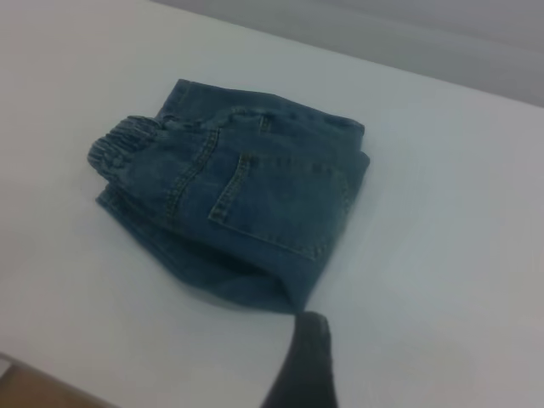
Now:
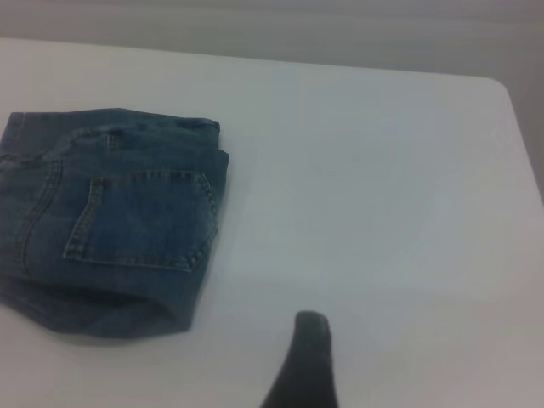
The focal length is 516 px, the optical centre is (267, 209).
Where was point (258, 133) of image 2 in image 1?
[401, 144]
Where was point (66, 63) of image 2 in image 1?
[233, 43]
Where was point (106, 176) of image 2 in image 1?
[255, 154]
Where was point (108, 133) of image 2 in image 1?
[262, 116]
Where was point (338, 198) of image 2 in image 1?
[471, 227]
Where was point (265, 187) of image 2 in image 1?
[398, 198]
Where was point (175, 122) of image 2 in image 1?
[324, 118]
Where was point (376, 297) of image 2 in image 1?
[494, 334]
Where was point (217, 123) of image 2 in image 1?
[362, 126]
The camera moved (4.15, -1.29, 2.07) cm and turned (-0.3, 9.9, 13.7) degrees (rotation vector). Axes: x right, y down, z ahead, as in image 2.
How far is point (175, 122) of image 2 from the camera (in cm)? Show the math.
Same point in image 1: (324, 118)
Lens distortion: small
Corrected for the turn = (324, 118) rotated by (0.3, -9.9, -13.7) degrees = (212, 115)
Shift in x = 212 - 175 = 37 px
Pixels from centre = 212 - 267 = -55 px
Depth = (focal length * move right - pixels from centre * move ahead) / shift = (516 * 4.15 - (-55) * 2.07) / 37 = (2141.4 - (-113.85)) / 37 = 2255.25 / 37 = 61.0 cm
